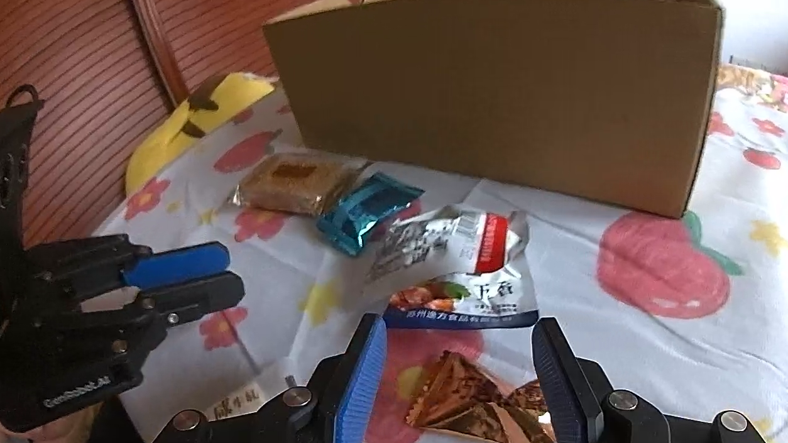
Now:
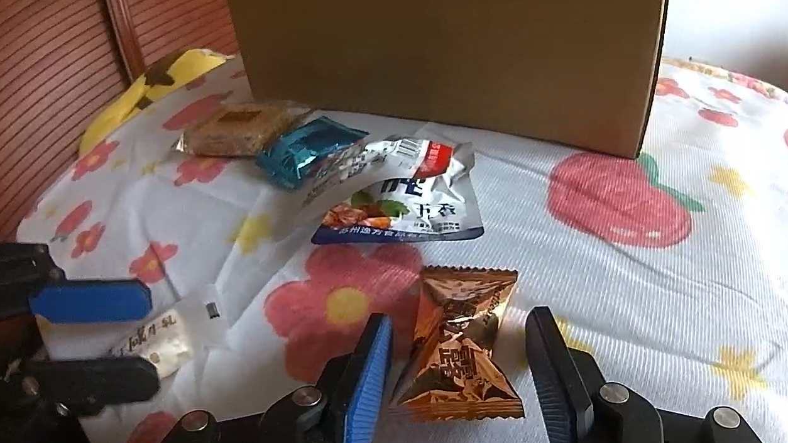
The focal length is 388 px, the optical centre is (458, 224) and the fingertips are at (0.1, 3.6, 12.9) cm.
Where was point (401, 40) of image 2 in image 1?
[452, 103]
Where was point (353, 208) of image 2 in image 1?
[418, 287]
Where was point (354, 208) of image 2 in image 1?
[419, 287]
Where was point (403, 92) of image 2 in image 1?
[455, 150]
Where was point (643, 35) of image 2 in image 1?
[692, 105]
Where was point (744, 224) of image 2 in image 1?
[779, 285]
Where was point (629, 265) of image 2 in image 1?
[667, 338]
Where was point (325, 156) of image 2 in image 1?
[385, 225]
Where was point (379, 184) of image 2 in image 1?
[444, 275]
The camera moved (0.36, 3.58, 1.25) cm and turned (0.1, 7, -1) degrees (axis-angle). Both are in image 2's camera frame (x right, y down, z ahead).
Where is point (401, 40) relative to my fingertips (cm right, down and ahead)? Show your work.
In image 1: (452, 103)
Lens distortion: too large to triangulate
Depth by eye ≈ 20.5 cm
Right of the camera ≈ -3.3 cm
Down from the camera ≈ -10.6 cm
From the fingertips = (right, down, depth) - fingertips = (-3.3, -10.6, 20.5) - (0.1, 3.6, 12.9) = (-3.4, -14.2, 7.6) cm
Between the fingers? no
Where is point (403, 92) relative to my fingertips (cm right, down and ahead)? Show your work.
In image 1: (455, 150)
Lens distortion: too large to triangulate
Depth by eye ≈ 23.0 cm
Right of the camera ≈ -3.5 cm
Down from the camera ≈ -8.2 cm
From the fingertips = (right, down, depth) - fingertips = (-3.5, -8.2, 23.0) - (0.1, 3.6, 12.9) = (-3.6, -11.8, 10.1) cm
Between the fingers? no
